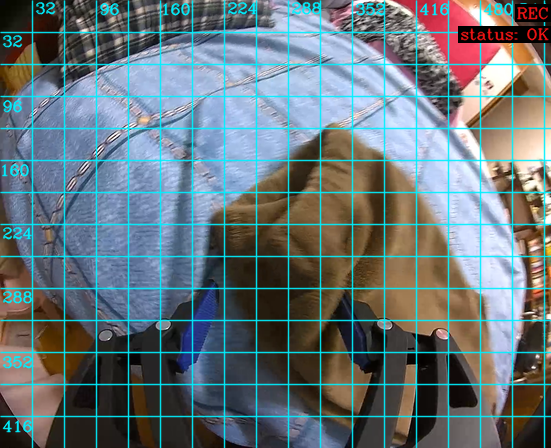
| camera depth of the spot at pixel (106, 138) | 4in. |
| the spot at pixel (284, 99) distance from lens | 9in. |
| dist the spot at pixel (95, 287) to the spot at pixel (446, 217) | 18in. |
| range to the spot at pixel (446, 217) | 11in. |
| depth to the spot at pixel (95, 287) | 4in. |
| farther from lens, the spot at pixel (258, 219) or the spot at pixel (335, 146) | The spot at pixel (335, 146). |
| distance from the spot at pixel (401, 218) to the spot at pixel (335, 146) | 3in. |
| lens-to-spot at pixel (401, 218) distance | 5in. |
